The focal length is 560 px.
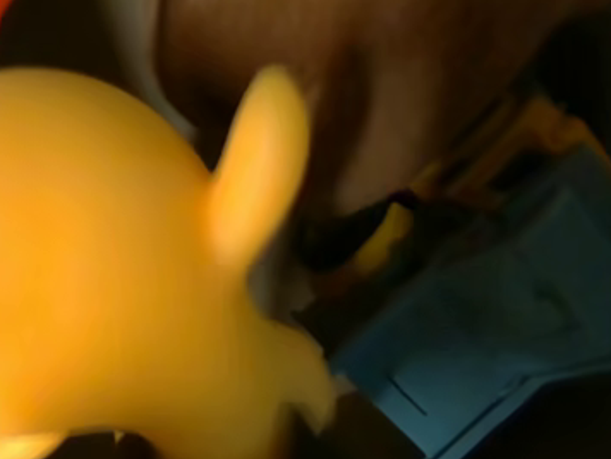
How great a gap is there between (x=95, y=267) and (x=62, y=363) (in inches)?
0.53

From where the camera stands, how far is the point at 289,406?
8.7 centimetres

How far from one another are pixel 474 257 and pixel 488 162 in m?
0.022

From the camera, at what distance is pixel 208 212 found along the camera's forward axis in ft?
0.257

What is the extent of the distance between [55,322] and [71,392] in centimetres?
1.0

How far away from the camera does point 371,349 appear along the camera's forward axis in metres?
0.127

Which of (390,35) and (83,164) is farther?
(390,35)

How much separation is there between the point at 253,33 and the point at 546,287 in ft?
0.259

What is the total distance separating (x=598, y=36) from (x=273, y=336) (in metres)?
0.126

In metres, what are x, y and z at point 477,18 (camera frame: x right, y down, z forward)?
(0.031, -0.039, 0.111)

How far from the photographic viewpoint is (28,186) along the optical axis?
0.068m

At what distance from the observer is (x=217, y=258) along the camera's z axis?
78 millimetres

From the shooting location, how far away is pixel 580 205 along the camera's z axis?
12.2 cm

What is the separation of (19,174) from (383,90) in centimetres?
7.0

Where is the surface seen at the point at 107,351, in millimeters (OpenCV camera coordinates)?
(-26, 16, 70)

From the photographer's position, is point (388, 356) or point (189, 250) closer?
point (189, 250)

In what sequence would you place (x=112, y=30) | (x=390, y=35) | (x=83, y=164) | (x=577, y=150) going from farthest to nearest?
(x=112, y=30)
(x=577, y=150)
(x=390, y=35)
(x=83, y=164)

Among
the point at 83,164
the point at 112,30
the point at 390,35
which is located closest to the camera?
the point at 83,164

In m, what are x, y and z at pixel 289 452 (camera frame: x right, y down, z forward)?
(-0.003, 0.033, 0.081)

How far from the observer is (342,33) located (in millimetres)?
105

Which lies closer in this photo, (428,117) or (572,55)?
(428,117)

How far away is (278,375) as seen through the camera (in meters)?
0.086

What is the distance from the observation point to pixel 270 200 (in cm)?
7.8
